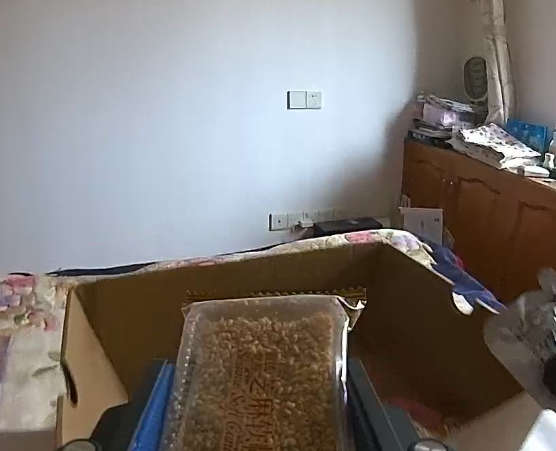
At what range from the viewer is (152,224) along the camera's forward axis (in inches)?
73.96

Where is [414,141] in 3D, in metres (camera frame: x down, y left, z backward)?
(-0.446, -0.709, -2.087)

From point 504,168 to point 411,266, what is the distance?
1416 millimetres

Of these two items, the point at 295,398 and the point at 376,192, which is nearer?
the point at 295,398

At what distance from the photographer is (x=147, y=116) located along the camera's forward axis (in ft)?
5.63

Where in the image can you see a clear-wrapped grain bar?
[258, 424]

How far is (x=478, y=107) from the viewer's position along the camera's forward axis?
6.258 ft

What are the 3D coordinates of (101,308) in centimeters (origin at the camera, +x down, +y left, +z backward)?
(6.7, 14.7, -32.4)

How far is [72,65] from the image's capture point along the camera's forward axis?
5.013ft

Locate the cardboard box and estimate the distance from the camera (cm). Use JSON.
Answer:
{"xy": [404, 349], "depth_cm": 38.6}

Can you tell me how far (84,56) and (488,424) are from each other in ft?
5.99

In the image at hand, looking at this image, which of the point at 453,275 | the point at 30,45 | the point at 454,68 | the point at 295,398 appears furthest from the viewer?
the point at 454,68

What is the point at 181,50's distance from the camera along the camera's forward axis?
1.67 metres

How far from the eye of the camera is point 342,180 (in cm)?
211.9

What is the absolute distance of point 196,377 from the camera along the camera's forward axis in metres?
0.11

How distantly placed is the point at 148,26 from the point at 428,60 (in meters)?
1.43

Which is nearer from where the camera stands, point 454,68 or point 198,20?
point 198,20

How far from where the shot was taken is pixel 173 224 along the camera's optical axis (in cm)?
191.3

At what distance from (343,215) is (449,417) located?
1.89 meters
